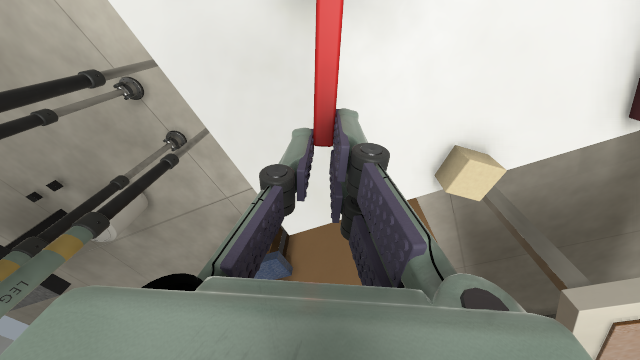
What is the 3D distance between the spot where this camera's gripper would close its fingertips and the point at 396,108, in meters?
0.181

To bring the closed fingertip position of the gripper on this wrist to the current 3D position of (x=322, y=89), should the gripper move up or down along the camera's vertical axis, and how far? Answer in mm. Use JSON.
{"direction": "up", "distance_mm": 33}

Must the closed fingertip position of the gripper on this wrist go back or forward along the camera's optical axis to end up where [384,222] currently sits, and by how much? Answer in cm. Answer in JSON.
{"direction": "back", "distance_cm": 6.3}

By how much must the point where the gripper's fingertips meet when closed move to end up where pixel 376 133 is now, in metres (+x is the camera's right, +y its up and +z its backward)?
(0.070, 0.045, -0.159)

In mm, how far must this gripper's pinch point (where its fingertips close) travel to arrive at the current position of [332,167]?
9

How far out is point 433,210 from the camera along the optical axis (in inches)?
53.43

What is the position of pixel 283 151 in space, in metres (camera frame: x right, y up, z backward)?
(-0.049, 0.039, -0.310)

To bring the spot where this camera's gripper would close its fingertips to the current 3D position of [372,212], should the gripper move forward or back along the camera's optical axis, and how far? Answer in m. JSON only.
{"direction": "back", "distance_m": 0.054}

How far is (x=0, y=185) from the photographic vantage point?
4.595 ft

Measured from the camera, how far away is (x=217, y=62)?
251 mm

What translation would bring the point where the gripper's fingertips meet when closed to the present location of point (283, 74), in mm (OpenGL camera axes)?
(-42, 104, -125)

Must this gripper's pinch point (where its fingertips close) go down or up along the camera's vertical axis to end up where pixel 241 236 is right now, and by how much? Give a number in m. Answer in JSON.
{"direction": "down", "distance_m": 0.030}

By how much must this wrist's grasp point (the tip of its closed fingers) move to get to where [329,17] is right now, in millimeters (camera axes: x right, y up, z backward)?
(3, 58, 29)

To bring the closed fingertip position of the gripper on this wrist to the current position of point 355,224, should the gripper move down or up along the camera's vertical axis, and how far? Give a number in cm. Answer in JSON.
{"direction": "down", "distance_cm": 3.2}

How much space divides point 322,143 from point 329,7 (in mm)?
63

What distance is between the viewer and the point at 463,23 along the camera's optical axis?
221 millimetres

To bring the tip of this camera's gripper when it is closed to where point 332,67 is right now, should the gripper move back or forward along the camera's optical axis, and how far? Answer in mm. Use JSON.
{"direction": "back", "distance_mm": 18}

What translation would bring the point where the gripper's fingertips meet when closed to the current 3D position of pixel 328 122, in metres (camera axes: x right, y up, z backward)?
(0.003, 0.018, 0.004)
